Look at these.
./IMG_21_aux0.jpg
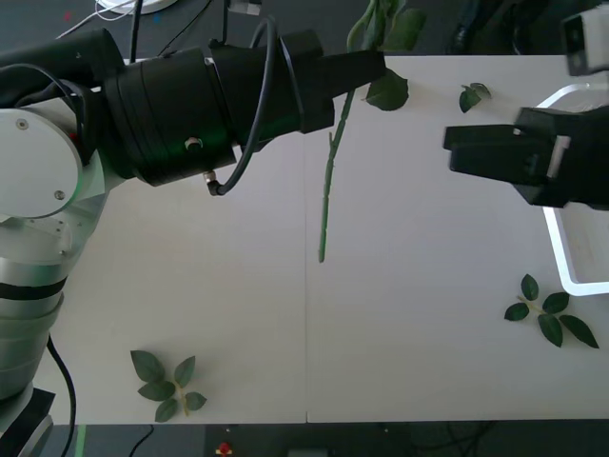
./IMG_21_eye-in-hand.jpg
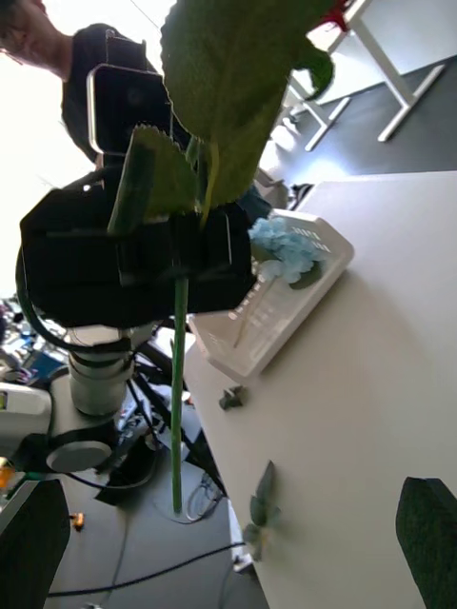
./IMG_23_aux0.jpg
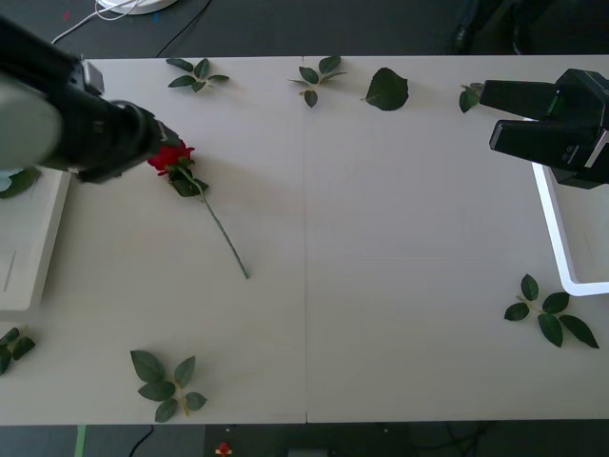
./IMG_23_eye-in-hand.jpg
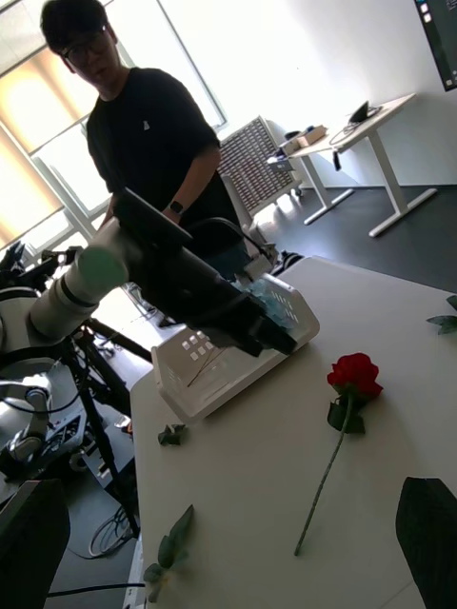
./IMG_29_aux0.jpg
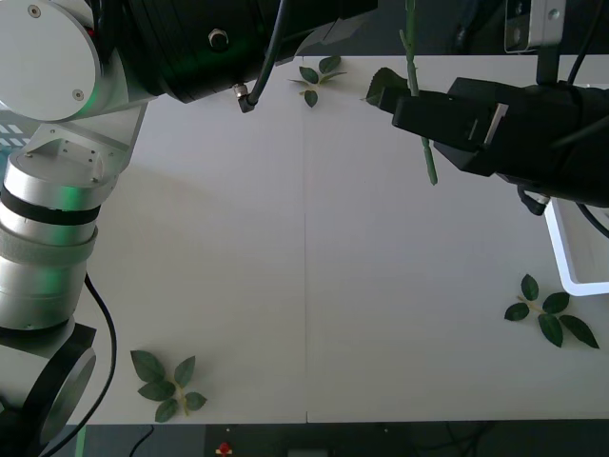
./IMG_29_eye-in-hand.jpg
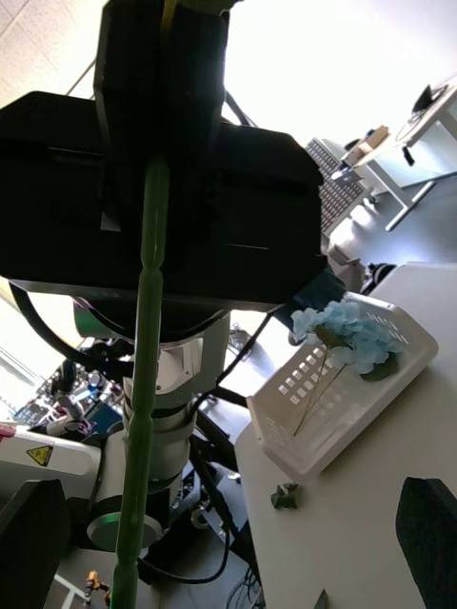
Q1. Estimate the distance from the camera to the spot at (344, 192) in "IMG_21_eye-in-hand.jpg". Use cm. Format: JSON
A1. {"estimate_cm": 96}

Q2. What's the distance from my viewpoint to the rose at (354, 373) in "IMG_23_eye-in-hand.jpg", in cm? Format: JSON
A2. {"estimate_cm": 60}

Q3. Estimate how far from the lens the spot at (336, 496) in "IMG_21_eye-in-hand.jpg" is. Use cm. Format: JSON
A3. {"estimate_cm": 51}

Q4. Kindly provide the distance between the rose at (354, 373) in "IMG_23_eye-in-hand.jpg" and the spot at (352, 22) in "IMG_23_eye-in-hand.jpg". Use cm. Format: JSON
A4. {"estimate_cm": 278}

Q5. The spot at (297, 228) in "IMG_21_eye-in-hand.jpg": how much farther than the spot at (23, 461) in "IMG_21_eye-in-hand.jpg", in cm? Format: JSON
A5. {"estimate_cm": 40}

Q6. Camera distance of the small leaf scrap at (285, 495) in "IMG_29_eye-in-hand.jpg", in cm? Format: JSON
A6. {"estimate_cm": 71}

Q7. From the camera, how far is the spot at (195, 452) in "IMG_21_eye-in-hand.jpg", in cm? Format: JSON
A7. {"estimate_cm": 170}

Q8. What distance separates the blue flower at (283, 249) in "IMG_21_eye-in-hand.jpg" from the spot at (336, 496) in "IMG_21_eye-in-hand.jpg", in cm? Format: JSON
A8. {"estimate_cm": 50}

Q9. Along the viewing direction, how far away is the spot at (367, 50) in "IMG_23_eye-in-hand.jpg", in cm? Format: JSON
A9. {"estimate_cm": 248}

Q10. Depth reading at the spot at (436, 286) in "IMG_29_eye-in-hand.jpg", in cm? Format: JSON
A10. {"estimate_cm": 84}

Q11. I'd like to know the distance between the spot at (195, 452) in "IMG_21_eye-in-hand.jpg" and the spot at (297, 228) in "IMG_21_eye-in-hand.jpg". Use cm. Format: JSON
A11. {"estimate_cm": 123}

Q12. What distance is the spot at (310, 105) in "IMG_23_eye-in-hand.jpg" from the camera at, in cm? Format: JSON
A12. {"estimate_cm": 340}

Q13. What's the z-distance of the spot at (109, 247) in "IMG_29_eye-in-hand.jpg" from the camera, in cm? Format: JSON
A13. {"estimate_cm": 12}

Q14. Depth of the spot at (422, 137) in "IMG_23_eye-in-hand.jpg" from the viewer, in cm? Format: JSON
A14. {"estimate_cm": 256}

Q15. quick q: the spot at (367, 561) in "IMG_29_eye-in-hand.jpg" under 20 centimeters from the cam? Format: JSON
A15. {"estimate": false}

